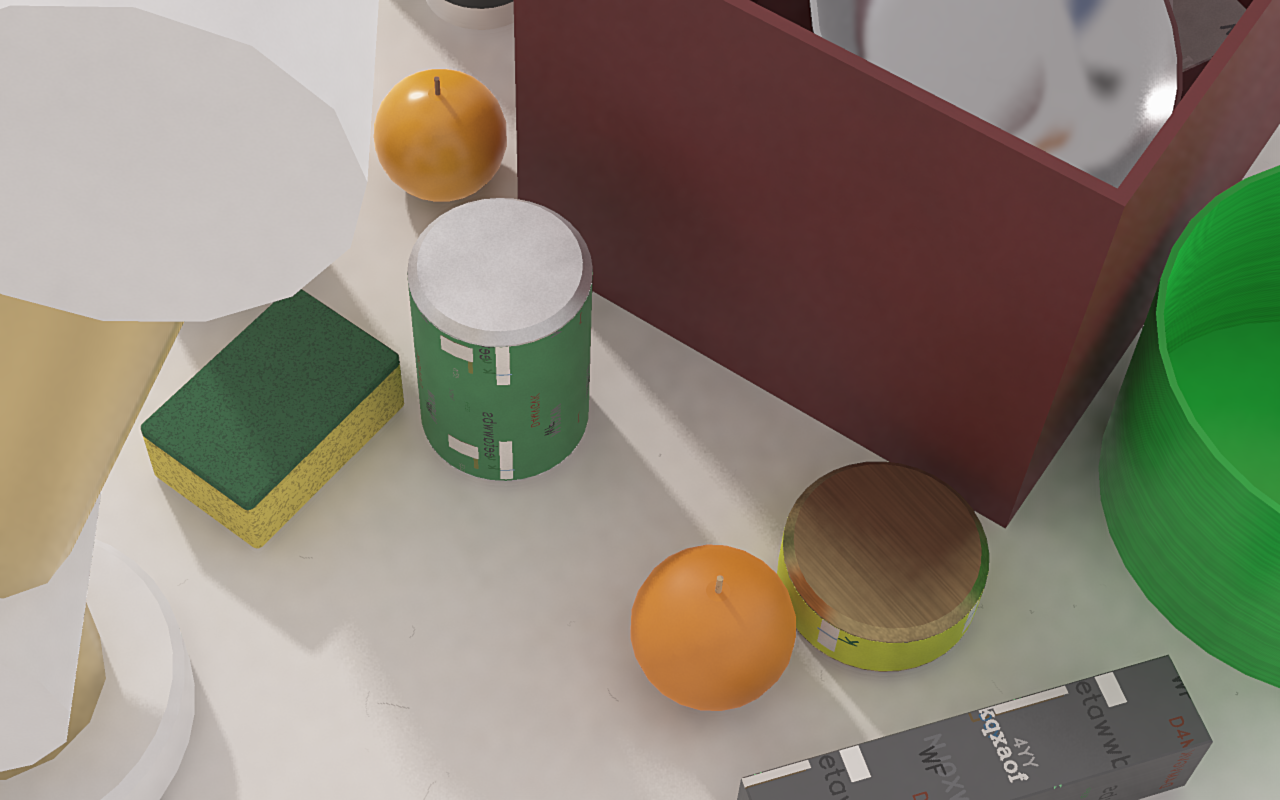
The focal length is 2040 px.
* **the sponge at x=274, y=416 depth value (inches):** 33.5
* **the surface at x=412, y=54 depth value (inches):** 40.2
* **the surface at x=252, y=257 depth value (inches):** 18.6
